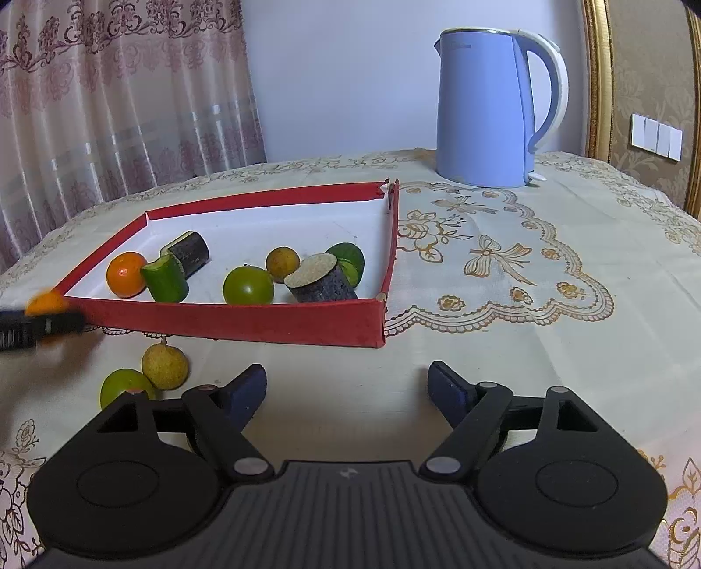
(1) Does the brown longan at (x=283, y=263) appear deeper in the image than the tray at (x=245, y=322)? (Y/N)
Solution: Y
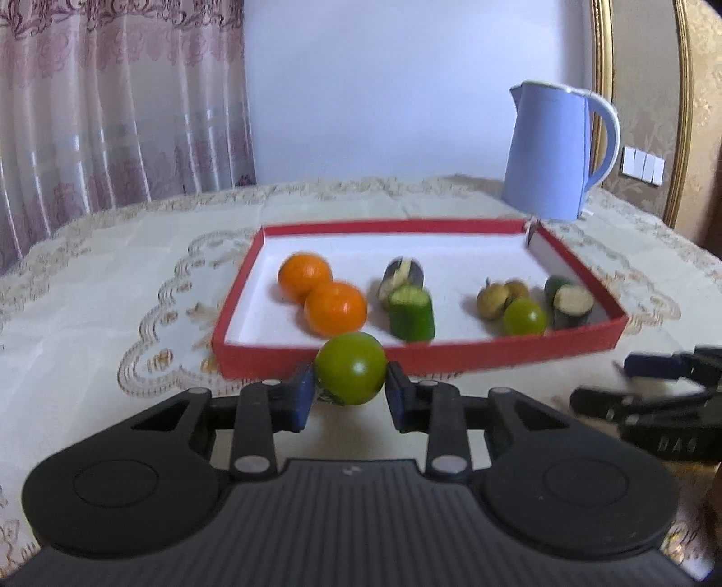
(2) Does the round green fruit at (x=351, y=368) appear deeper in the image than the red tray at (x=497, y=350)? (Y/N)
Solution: N
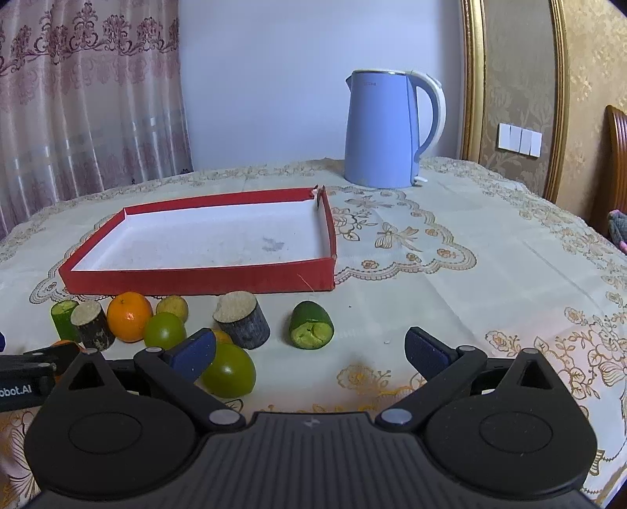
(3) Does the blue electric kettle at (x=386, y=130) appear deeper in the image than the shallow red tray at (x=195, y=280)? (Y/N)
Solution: Y
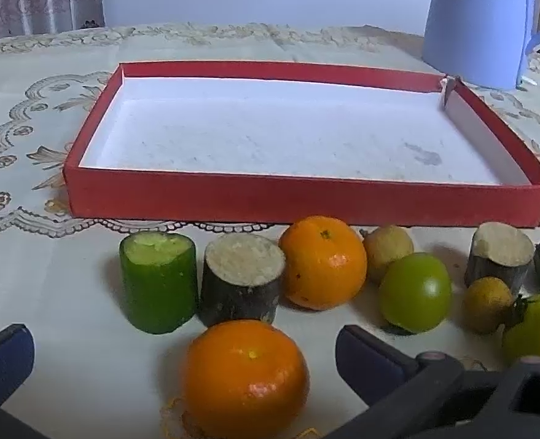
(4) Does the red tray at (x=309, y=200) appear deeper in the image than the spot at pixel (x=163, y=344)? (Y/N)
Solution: Y
